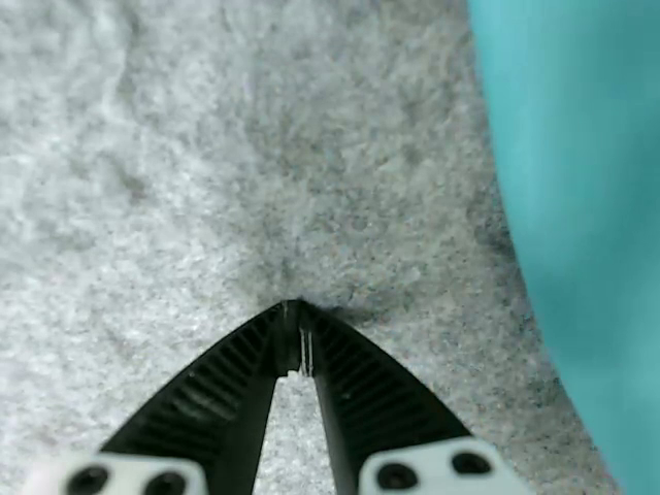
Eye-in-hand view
Operator: Which sits further from the lens, the spot at pixel <417, 314> or the spot at pixel <364, 413>?
Robot: spot at pixel <417, 314>
Operator: Which sits further from the lens, the spot at pixel <253, 449> or the spot at pixel <154, 190>?
Robot: spot at pixel <154, 190>
Operator: Which sits further from the lens, the spot at pixel <461, 75> or the spot at pixel <56, 448>?
Robot: spot at pixel <56, 448>
Operator: Estimate the distance between the camera and the spot at pixel <142, 386>. Answer in millimeters. Digits only.
Robot: 150
